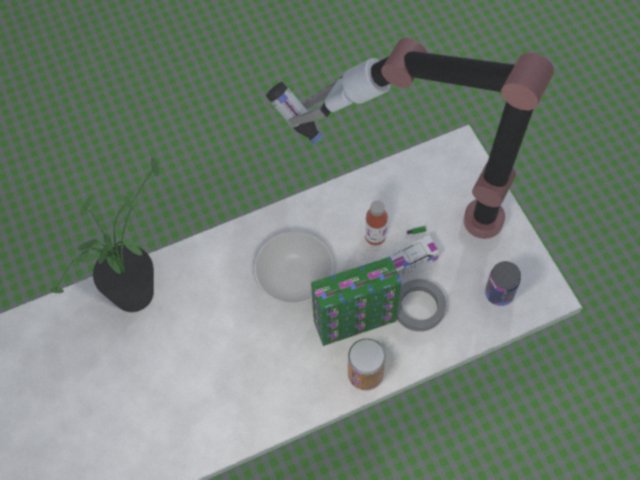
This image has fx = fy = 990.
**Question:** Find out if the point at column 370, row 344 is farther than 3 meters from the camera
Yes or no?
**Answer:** No

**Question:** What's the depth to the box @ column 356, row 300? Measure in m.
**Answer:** ~1.90 meters

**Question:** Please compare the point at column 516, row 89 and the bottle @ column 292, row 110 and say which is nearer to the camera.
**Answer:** The point at column 516, row 89

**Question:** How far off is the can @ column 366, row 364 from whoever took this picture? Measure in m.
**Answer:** ~1.92 meters

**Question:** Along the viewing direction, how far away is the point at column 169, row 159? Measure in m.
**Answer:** ~3.17 meters

